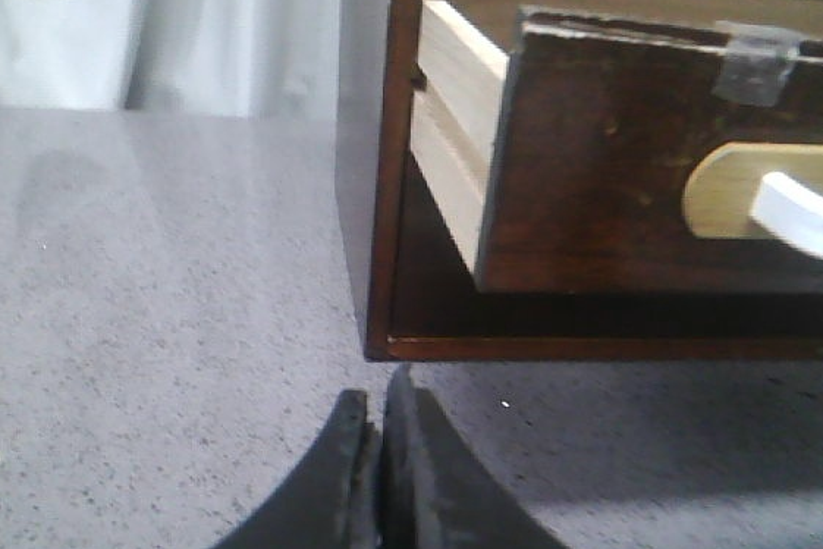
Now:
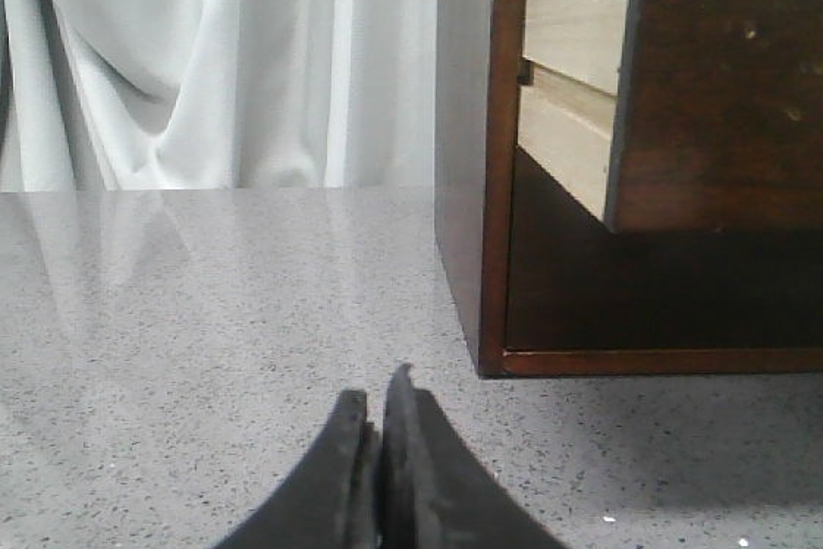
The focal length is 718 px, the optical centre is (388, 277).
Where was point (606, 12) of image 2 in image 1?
[485, 80]
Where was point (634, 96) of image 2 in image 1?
[503, 178]
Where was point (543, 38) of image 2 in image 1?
[434, 60]
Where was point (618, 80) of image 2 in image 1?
[491, 153]
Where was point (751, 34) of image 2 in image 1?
[612, 130]
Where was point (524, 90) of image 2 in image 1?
[417, 97]
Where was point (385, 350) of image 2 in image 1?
[276, 325]
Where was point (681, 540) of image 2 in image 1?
hidden
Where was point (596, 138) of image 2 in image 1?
[472, 195]
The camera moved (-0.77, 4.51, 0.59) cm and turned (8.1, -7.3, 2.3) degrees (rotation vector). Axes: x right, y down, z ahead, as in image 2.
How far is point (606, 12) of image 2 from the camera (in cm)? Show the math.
In image 1: (485, 80)
Lens distortion: small
With the camera's turn undone = (485, 80) rotated by (-8.1, 7.3, -2.3) degrees = (570, 177)
Disparity in y = 177 - 12 = 165 px
Pixels from centre = 177 - 277 = -100 px
Depth = (focal length · move down - pixels from centre · move ahead) / disparity = (718 · 4.51 - (-100) · 0.59) / 165 = (3238.18 - (-59)) / 165 = 3297.18 / 165 = 20.0 cm
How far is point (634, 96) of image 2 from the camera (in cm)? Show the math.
In image 1: (503, 178)
Lens distortion: small
With the camera's turn undone = (503, 178) rotated by (-8.1, 7.3, -2.3) degrees = (596, 272)
Disparity in y = 272 - 96 = 176 px
Pixels from centre = 272 - 277 = -5 px
Depth = (focal length · move down - pixels from centre · move ahead) / disparity = (718 · 4.51 - (-5) · 0.59) / 176 = (3238.18 - (-2.95)) / 176 = 3241.13 / 176 = 18.4 cm
